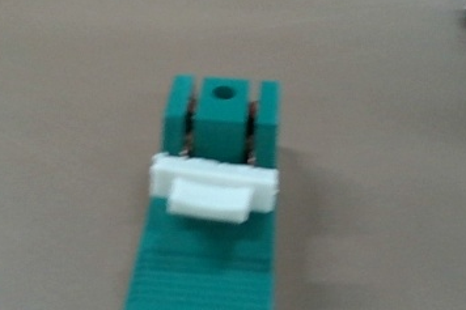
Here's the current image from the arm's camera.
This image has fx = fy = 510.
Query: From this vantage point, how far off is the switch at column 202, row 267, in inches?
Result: 6.1 in.
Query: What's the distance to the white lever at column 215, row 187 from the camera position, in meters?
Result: 0.151 m.
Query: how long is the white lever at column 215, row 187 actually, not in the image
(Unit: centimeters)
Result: 3.8 cm.
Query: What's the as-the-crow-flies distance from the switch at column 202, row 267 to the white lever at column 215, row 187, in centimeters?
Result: 2.4 cm.
